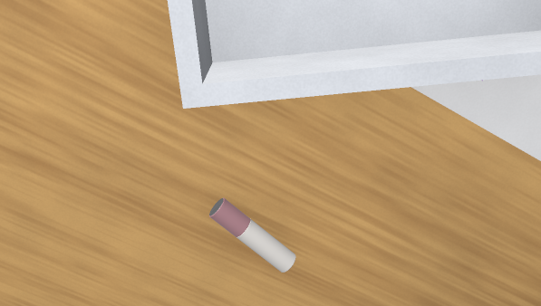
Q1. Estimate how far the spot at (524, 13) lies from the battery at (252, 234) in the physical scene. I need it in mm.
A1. 138 mm

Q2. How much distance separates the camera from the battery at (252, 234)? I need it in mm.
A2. 187 mm

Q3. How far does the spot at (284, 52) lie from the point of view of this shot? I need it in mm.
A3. 169 mm

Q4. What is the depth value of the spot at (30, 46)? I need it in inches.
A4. 6.5 in

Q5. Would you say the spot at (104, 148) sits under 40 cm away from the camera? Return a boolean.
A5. True

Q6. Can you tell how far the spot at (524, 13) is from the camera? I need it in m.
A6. 0.172 m

